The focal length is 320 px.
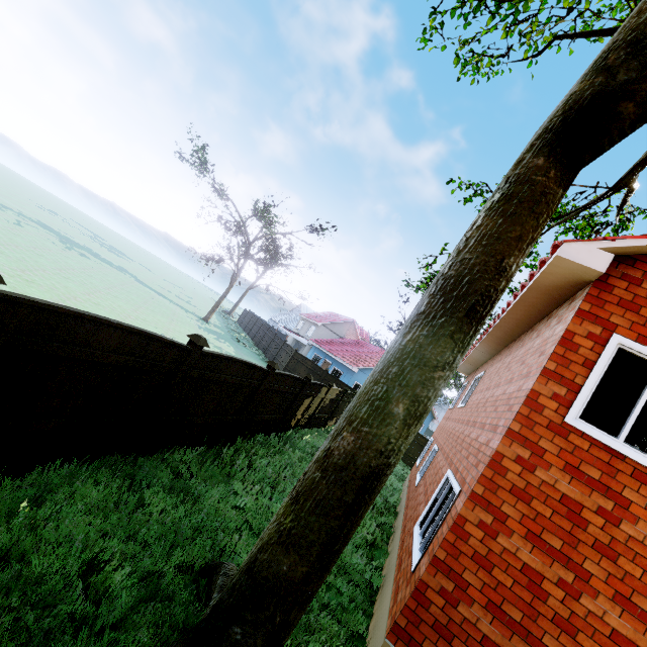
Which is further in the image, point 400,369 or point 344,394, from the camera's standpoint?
point 344,394

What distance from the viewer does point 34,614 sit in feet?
9.65

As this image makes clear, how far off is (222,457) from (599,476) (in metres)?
6.90

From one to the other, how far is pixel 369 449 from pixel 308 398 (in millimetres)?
10027

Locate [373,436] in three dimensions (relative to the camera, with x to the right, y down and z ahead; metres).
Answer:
(0.42, 0.94, 2.70)

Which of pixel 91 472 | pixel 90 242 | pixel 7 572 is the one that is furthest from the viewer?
pixel 90 242

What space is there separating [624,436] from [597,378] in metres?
0.75

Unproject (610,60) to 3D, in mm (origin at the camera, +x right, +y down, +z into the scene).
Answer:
(2329, -2140, 2629)

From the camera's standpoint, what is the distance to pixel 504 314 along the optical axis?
24.5 feet

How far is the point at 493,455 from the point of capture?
448 centimetres

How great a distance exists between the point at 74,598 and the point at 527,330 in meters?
8.76

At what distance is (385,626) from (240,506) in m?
3.22

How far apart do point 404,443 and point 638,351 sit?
391cm

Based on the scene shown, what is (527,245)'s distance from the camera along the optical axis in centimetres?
269

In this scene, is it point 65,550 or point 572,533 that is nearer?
point 65,550

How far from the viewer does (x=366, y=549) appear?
7.72m

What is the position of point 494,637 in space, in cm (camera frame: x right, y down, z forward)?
(211, 387, 399)

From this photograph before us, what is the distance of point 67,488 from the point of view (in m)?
4.26

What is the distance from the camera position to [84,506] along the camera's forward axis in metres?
4.22

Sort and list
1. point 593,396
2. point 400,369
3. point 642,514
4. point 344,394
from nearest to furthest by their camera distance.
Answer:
point 400,369 → point 642,514 → point 593,396 → point 344,394

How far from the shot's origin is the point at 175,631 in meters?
3.55

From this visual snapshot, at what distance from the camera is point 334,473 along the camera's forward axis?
2.76 m

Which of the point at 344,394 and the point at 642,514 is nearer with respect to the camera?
the point at 642,514
